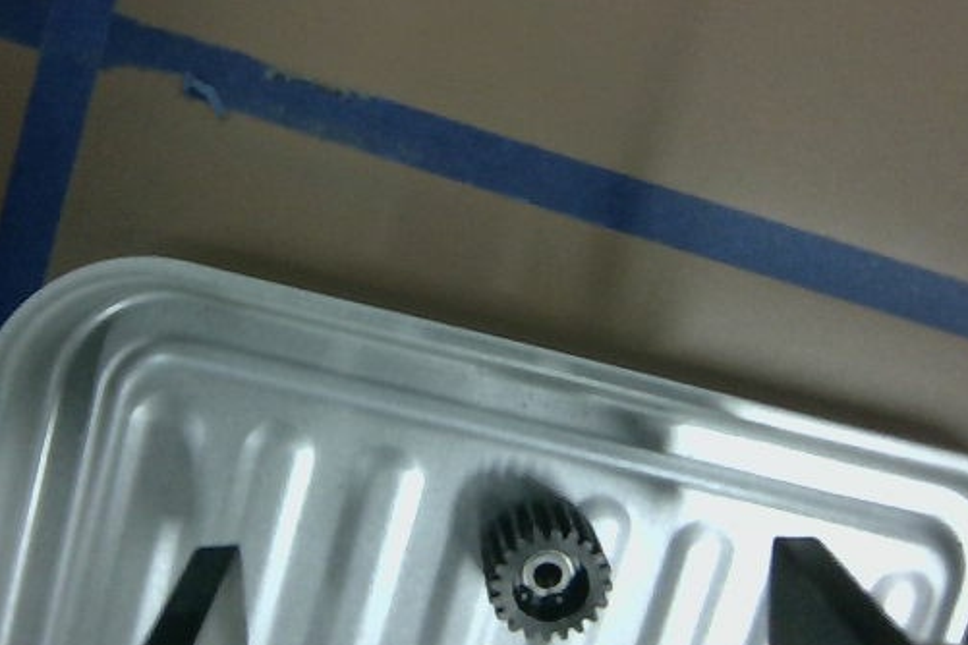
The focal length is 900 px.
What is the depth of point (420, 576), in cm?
16.5
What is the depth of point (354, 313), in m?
0.155
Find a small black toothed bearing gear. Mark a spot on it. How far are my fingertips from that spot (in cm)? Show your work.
Where the fingertips would meet: at (500, 564), depth ≈ 16.0 cm
Small black toothed bearing gear: at (543, 560), depth ≈ 15.6 cm
Ahead = object depth - fingertip depth = 15.6 - 16.0 = -0.4 cm
Right of the fingertips ≈ 0.7 cm
Down from the fingertips ≈ -0.2 cm
Total distance = √(ahead² + right² + down²) = √((-0.4)² + 0.7² + (-0.2)²) = 0.8 cm
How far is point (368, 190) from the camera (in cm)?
15.8
